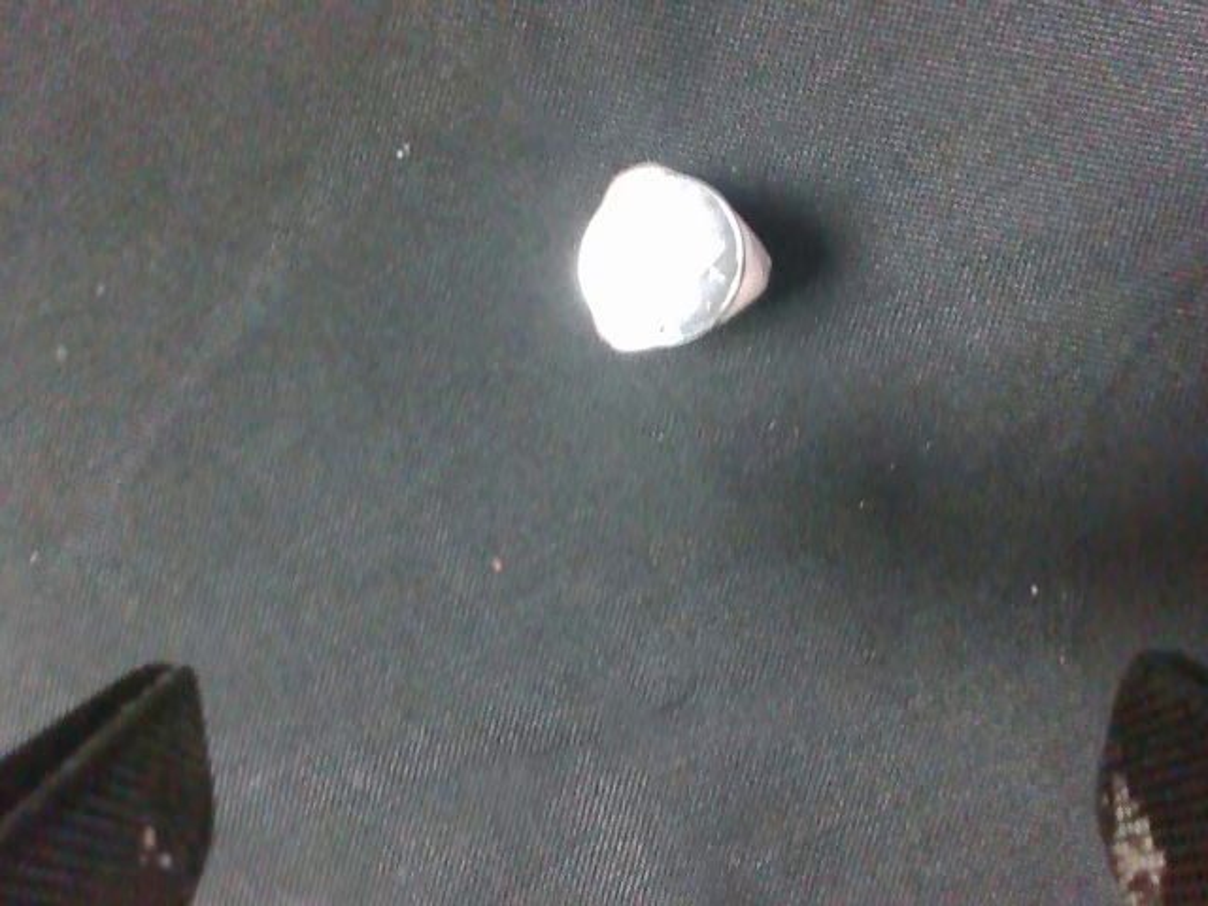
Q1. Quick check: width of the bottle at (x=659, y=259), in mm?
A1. Around 37 millimetres.

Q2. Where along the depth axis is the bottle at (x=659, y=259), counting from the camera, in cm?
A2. Around 22.9 centimetres.

